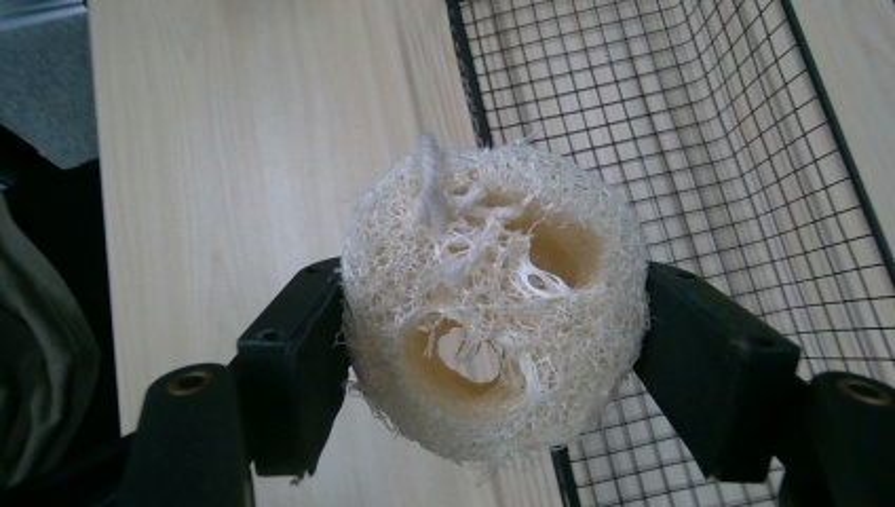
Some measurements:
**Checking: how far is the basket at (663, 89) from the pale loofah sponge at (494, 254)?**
~10.4 inches

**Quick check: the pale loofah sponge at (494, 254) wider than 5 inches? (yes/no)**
No.

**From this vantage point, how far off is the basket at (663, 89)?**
Roughly 11.1 inches from the viewpoint.

